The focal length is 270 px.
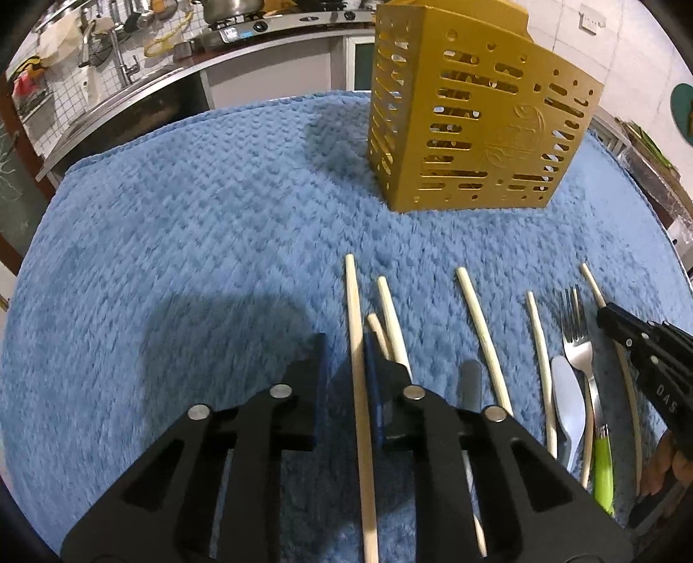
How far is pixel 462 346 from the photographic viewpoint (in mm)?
124

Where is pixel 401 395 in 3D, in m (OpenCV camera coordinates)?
(0.017, 0.037, 0.075)

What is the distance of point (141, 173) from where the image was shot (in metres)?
0.204

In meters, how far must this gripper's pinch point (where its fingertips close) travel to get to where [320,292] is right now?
0.031

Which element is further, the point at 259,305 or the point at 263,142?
the point at 263,142

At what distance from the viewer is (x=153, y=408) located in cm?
10.2

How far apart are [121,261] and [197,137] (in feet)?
0.541

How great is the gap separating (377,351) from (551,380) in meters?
0.106

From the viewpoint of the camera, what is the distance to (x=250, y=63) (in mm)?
667

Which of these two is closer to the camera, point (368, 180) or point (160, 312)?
point (160, 312)

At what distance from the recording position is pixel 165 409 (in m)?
0.103

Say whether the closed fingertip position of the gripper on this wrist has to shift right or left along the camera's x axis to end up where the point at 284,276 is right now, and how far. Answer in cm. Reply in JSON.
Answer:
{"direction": "left", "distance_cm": 3.3}

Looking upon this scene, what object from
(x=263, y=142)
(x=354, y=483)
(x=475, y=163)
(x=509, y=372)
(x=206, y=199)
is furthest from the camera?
(x=263, y=142)

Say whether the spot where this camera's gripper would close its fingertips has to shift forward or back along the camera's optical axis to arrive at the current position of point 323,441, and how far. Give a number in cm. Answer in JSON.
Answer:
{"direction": "back", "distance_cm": 2.9}

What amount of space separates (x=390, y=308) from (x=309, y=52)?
111.8cm

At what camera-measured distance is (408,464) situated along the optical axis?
96mm

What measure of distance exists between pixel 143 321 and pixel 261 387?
0.088 meters

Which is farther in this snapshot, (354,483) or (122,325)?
(122,325)

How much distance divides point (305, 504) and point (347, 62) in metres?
1.266

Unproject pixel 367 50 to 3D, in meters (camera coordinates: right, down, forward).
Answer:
(0.095, -0.991, 0.862)

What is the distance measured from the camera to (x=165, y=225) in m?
0.165

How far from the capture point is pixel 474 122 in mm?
116

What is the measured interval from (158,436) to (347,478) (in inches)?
3.86

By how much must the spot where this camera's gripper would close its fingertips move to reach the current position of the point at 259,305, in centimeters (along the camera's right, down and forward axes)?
(-4.5, -2.0, 0.5)

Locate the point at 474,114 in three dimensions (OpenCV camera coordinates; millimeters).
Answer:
(71, -89, 116)

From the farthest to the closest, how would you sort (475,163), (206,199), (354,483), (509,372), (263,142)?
(263,142) > (206,199) > (475,163) > (509,372) > (354,483)

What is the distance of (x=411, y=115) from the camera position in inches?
4.45
